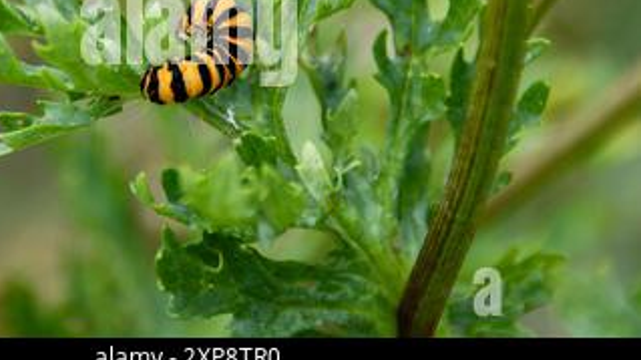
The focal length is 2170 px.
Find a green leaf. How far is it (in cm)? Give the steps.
Pixel: (270, 290)
Edge pixels: (157, 268), (390, 314)
Span in pixels = √((390 - 157)² + (314 - 268)²) = 237 px
Real span ≈ 2.9 cm
Depth = focal length × real span / span in pixels = 2170 × 2.9 / 237 = 26.6 cm
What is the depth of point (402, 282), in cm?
26.7
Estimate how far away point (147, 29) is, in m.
0.26
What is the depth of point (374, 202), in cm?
26.7
